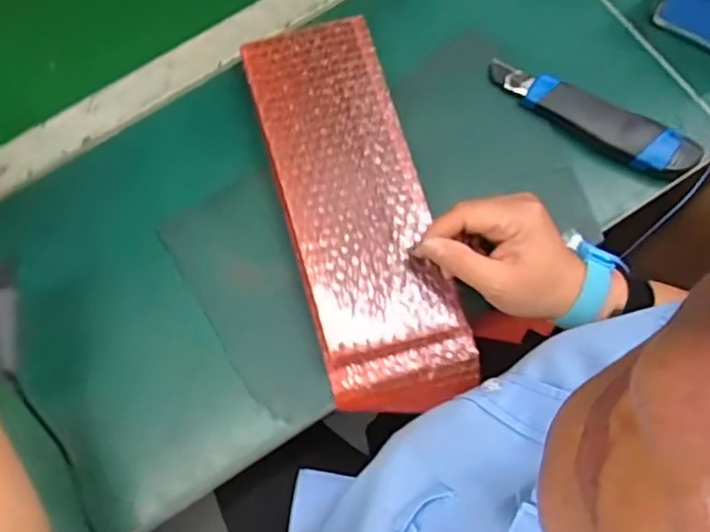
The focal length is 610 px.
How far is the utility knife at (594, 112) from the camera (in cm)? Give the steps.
Opposite edges: (488, 68), (698, 164)
Real span across the line of sight ≈ 19.0 cm
Span in the image = √((698 - 488)² + (164 - 68)²) = 231 px
Distance from the camera = focal length × real span / span in the image = 610 × 19.0 / 231 = 50.2 cm
